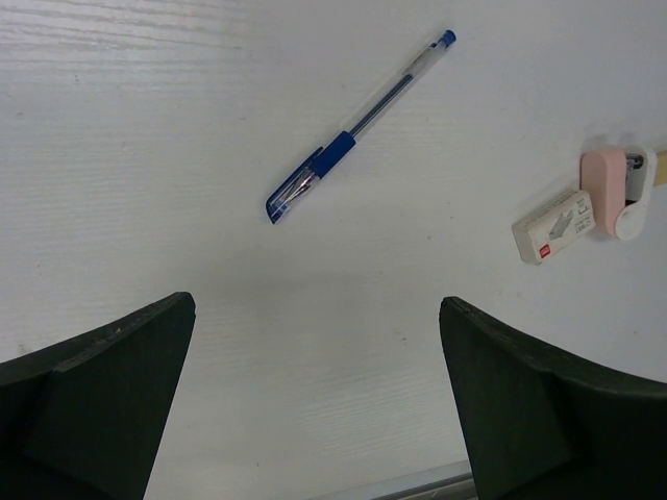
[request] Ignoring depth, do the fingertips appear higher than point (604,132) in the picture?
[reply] no
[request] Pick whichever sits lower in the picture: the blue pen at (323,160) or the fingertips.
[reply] the fingertips
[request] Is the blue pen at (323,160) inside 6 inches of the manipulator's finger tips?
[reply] yes
